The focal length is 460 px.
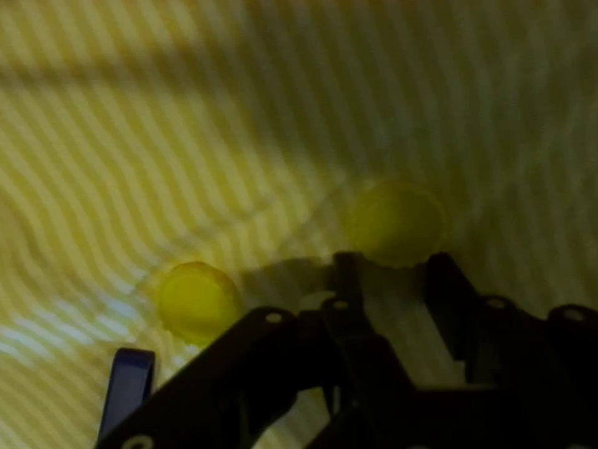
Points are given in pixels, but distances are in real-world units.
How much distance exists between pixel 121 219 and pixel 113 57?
2.06 inches

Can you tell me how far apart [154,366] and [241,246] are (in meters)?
0.07

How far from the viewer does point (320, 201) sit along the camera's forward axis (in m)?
0.15

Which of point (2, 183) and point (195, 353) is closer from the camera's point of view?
point (2, 183)

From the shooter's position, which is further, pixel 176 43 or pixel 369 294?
pixel 369 294

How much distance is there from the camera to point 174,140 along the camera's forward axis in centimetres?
14.7

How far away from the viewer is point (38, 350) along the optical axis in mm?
182

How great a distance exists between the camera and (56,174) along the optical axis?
0.15m

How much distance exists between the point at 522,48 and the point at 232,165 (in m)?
0.09

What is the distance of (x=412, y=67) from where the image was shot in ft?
0.44

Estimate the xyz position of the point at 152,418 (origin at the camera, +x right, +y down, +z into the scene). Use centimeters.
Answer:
(-2.7, 3.6, 8.7)

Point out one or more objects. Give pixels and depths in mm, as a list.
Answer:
- shaded yellow disc (397, 217): 150 mm
- dark blue strip (126, 386): 186 mm

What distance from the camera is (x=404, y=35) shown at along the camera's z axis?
13.1 centimetres

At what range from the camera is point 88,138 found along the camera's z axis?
0.492ft

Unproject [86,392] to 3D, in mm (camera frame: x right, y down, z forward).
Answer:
(-89, 70, 194)

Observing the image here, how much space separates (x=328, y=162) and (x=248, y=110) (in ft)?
0.10

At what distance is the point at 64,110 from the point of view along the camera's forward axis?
0.15m
